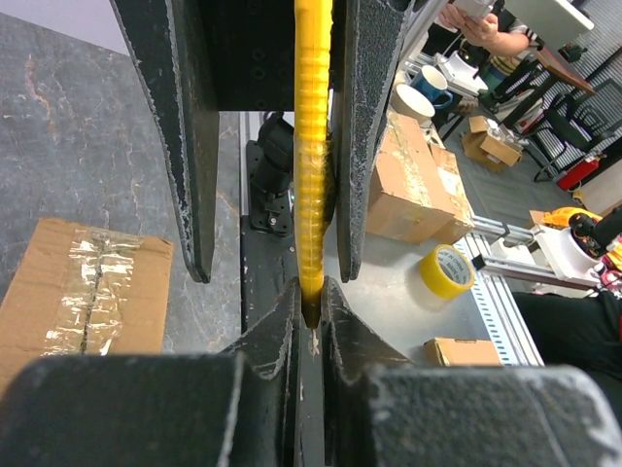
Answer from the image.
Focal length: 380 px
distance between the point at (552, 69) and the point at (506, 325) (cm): 306.1
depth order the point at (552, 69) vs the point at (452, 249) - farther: point at (552, 69)
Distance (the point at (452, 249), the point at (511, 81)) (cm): 415.9
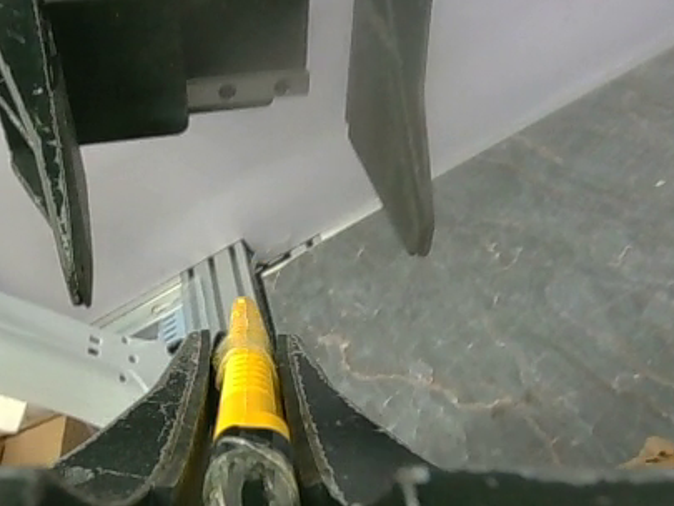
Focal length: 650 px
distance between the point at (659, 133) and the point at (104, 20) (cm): 57.3
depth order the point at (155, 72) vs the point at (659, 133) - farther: point at (659, 133)
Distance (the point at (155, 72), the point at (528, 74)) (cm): 62.5
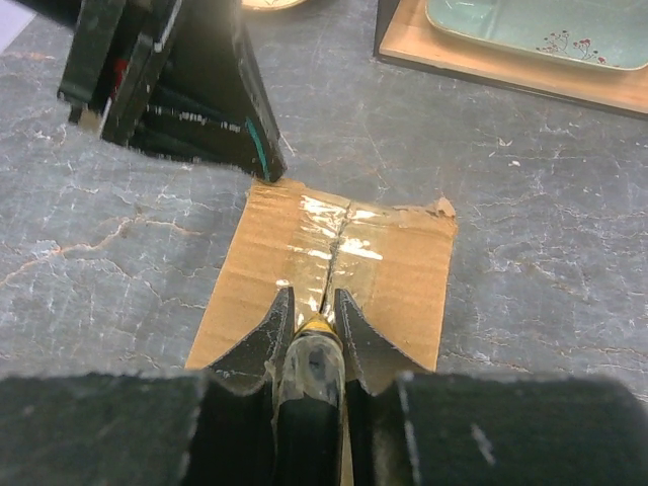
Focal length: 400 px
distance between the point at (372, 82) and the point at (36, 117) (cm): 37.0
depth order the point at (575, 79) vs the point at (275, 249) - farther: point at (575, 79)
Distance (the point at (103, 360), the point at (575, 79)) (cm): 50.4
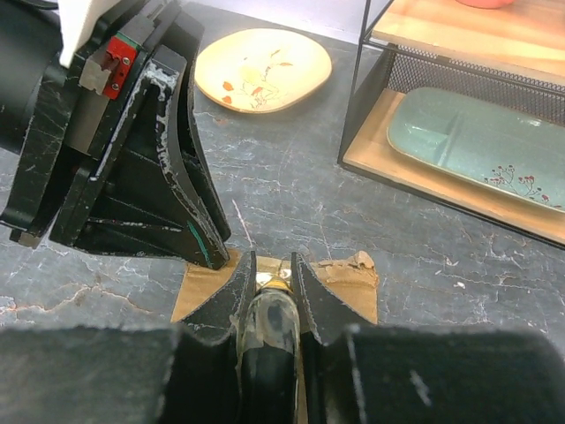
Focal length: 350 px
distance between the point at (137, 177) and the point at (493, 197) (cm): 36.7
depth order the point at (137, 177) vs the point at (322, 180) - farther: point at (322, 180)
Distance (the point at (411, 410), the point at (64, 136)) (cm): 13.1
